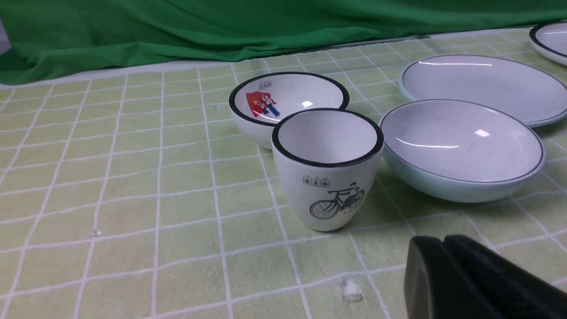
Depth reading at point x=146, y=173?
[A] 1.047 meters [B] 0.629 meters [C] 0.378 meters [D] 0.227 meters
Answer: C
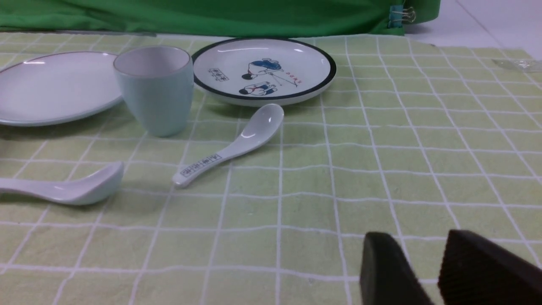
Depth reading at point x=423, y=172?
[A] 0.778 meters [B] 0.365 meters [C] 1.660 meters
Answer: B
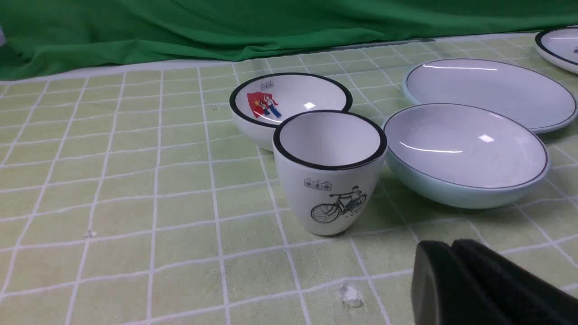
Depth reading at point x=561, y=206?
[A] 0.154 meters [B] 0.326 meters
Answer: B
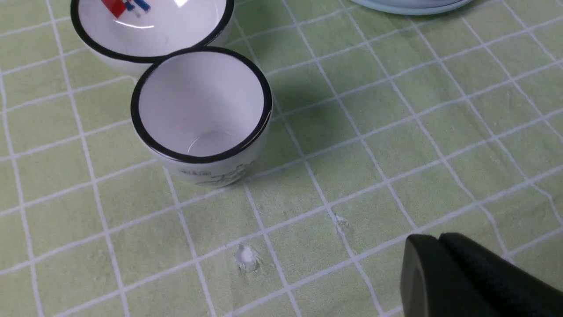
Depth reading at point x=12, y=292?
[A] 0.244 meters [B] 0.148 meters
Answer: A
